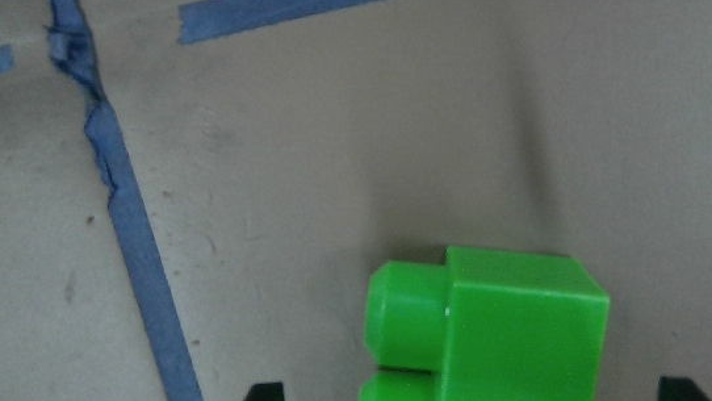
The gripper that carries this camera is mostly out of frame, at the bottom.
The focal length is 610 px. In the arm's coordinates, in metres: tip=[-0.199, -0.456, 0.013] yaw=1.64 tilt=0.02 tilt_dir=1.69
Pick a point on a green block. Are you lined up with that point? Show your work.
Green block: at (491, 334)
Spot straight below the gripper: (468, 393)
Gap right in the image: about 0.004 m
Gap up in the image: about 0.021 m
Image right, in the arm's axes = (cos(yaw), sin(yaw)) = (cos(1.64), sin(1.64)) = (-0.069, 0.998)
Image up, in the arm's axes = (-sin(yaw), cos(yaw)) = (-0.998, -0.069)
Move = gap right * image right + gap up * image up = 0.004 * (-0.069, 0.998) + 0.021 * (-0.998, -0.069) = (-0.021, 0.003) m
Target = tip + move = (-0.199, -0.456) + (-0.021, 0.003) = (-0.220, -0.453) m
Distance to move = sqrt((-0.021)^2 + 0.003^2) = 0.021 m
Lined up (within 0.02 m)? 0.021 >= 0.02, so no
